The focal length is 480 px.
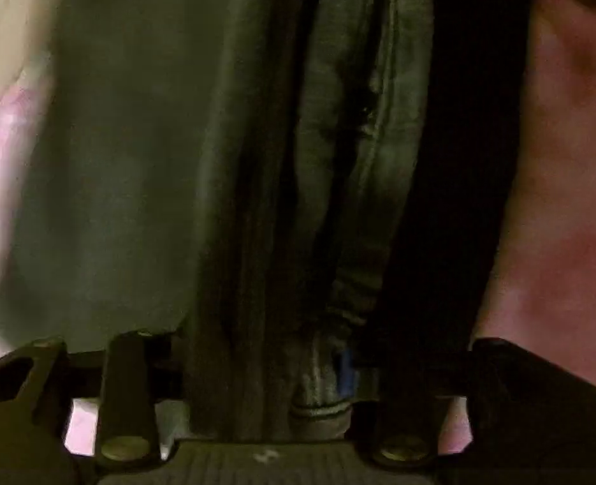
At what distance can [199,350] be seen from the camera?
100 mm

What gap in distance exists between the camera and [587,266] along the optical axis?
131mm

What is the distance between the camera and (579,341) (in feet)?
0.431

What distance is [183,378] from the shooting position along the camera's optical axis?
98 mm

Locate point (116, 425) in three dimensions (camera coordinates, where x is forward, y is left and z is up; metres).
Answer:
(0.068, 0.028, -0.030)

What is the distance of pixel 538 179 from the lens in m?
0.138

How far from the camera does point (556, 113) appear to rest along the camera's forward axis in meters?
0.135

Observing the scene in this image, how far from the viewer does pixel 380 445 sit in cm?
6.5

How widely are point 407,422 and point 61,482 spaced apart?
0.168 ft

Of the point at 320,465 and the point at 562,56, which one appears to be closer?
the point at 320,465

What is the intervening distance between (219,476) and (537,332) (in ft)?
0.392

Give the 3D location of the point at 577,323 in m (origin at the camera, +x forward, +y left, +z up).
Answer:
(0.132, -0.089, -0.027)

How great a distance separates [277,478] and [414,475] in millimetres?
18

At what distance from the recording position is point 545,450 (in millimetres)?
57

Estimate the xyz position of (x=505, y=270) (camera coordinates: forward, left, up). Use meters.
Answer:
(0.144, -0.067, -0.010)

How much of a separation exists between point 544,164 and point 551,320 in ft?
0.164

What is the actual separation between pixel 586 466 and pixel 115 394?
77 mm

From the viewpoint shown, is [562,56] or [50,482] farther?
[562,56]

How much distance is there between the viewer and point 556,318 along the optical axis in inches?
5.37

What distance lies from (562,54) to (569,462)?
13.1 centimetres
